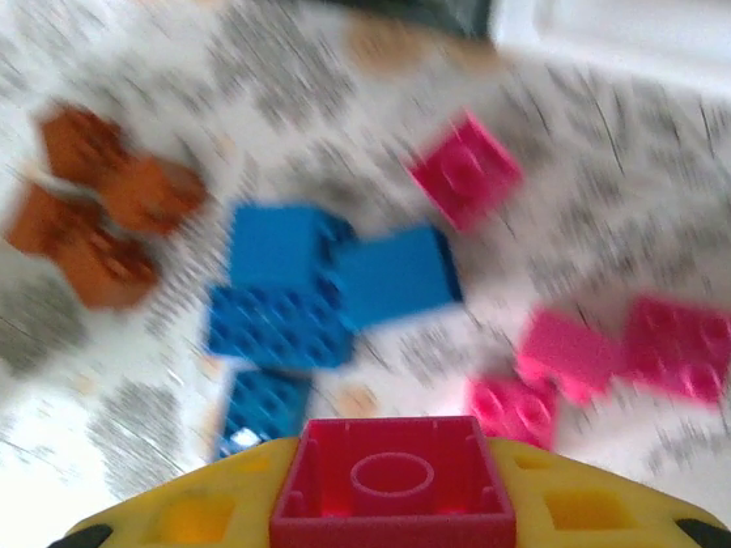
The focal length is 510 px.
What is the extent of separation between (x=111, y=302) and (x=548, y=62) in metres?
0.21

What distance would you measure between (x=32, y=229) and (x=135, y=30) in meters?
0.12

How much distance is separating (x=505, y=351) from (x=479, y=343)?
0.01 m

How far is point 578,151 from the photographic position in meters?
0.19

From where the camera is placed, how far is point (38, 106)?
289mm

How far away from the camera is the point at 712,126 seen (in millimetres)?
179

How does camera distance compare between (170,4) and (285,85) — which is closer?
(285,85)

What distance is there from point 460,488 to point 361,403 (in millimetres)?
141

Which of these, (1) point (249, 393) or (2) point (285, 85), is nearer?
(1) point (249, 393)

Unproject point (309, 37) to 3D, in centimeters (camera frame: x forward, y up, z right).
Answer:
(23.5, 10.9, -2.6)

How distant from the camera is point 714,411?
173 millimetres

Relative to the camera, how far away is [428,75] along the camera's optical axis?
21.5cm

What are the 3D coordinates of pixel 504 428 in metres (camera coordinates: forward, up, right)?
(0.181, -0.055, 0.050)

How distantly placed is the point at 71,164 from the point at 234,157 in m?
0.07

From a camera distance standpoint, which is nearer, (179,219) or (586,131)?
(586,131)

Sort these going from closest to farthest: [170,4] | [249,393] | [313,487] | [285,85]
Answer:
[313,487] < [249,393] < [285,85] < [170,4]

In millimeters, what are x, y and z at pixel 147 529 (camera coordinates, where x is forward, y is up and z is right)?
(63, -31, -27)

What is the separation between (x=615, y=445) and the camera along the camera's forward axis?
0.18 m

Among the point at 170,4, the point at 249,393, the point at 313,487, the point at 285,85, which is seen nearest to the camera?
the point at 313,487

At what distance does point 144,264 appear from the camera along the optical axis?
24.7 cm

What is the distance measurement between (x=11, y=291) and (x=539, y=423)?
0.927 feet

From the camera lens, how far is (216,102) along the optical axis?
250mm

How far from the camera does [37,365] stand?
0.28m
